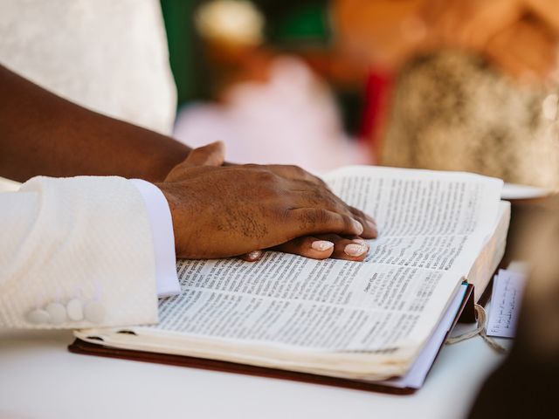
Prompt: The open book length? Answer in centimeters. Leave out the unit.
Response: 28.7

Prompt: At what distance from the camera does the beige cord appear? Answer in centimeters. Leave out the unit.
Response: 75.0

Prompt: What is the depth value of the white shirt cuff? Answer in centimeters. Leave out the unit.
Response: 77.2

Prompt: Tell me the distance between the camera and the white paper slip. Answer in centimeters. Leave out the unit.
Response: 80.5

